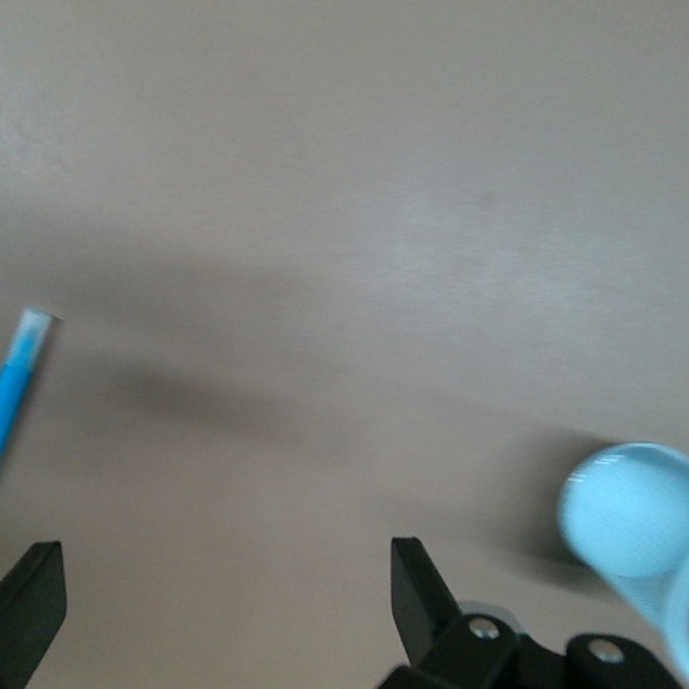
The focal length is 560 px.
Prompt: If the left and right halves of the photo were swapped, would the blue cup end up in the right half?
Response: no

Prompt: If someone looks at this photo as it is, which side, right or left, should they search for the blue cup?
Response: right

